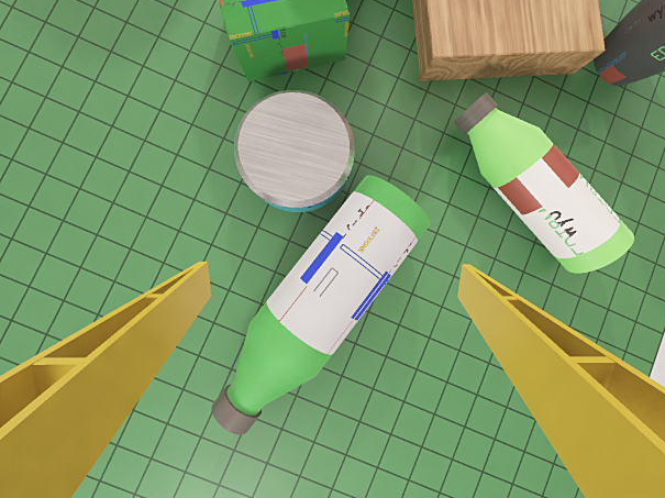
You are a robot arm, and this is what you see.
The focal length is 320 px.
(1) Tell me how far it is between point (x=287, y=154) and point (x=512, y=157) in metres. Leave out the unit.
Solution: 0.157
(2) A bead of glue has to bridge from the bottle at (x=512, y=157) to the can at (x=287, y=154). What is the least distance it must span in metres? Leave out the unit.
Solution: 0.081
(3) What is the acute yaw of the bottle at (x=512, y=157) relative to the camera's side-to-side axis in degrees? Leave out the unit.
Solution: 48
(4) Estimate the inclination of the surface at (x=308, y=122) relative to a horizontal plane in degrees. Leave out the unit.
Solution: 0
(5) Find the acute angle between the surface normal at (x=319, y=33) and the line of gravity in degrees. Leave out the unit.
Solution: 90
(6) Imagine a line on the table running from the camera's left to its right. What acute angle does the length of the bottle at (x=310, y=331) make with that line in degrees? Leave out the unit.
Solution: 52
